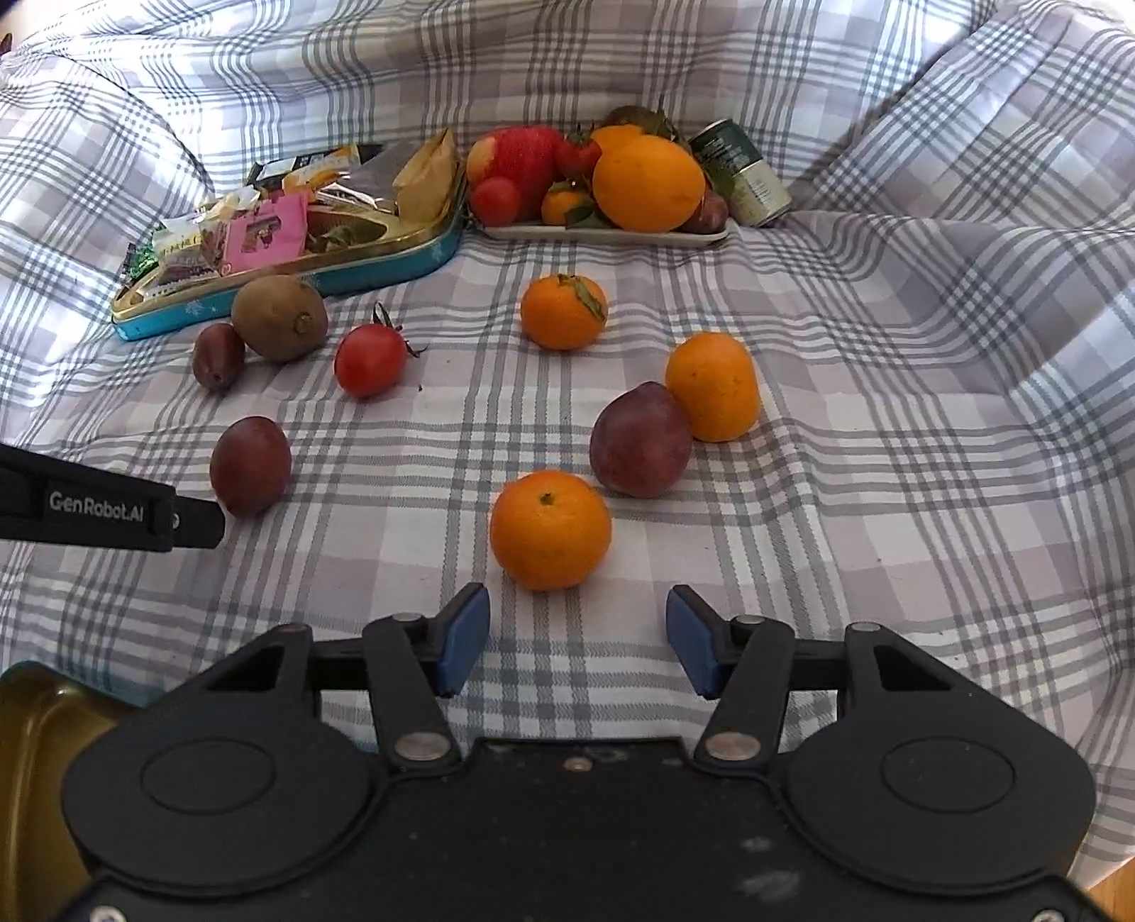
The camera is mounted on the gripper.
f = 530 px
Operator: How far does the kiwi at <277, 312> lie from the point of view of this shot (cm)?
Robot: 24.0 centimetres.
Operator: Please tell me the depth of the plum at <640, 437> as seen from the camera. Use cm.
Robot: 18.6 centimetres.
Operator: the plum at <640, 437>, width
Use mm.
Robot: 40 millimetres.
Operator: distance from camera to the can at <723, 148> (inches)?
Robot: 14.7 inches.
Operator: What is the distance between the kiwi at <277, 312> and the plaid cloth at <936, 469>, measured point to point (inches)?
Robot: 13.3 inches.
